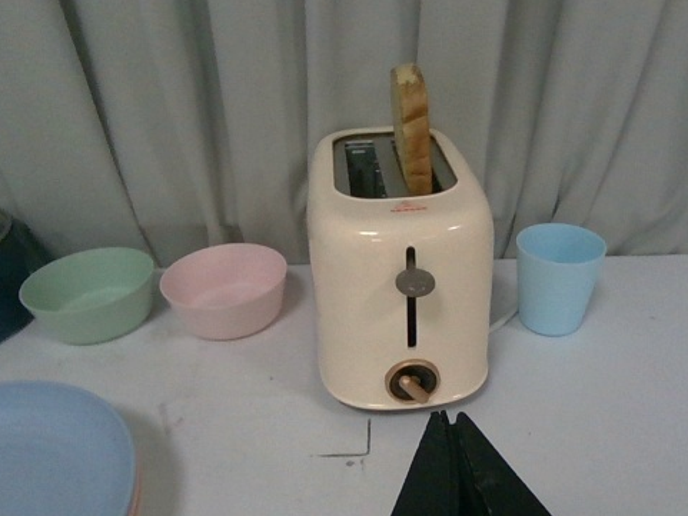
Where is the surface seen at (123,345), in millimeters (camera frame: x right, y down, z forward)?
(-203, 81, 535)

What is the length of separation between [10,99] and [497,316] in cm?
47.9

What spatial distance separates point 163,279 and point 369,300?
0.832ft

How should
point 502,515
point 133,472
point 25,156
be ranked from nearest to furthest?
point 502,515 → point 133,472 → point 25,156

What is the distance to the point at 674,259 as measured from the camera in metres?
0.614

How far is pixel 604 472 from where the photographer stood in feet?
1.213

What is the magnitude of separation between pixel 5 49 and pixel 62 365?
0.889ft

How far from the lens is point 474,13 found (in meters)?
0.468

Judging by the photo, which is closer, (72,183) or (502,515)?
(502,515)

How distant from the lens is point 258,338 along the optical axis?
53.1cm

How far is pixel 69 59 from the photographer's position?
1.665 feet

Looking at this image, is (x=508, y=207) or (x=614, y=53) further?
(x=508, y=207)

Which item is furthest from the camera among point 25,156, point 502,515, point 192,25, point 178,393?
point 25,156

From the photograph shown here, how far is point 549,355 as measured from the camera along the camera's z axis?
1.581ft

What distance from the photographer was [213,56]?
0.518 meters

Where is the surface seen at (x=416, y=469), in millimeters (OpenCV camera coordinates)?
(10, 30, 79)

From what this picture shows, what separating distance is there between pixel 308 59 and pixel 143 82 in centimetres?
14.9

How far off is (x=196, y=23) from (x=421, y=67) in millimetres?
195

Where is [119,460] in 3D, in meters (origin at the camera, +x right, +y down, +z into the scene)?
(-0.147, 0.133, 0.373)

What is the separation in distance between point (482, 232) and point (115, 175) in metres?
0.379

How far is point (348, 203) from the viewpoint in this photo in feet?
1.257

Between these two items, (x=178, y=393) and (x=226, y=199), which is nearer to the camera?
(x=178, y=393)

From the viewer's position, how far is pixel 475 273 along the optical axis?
37.6 cm
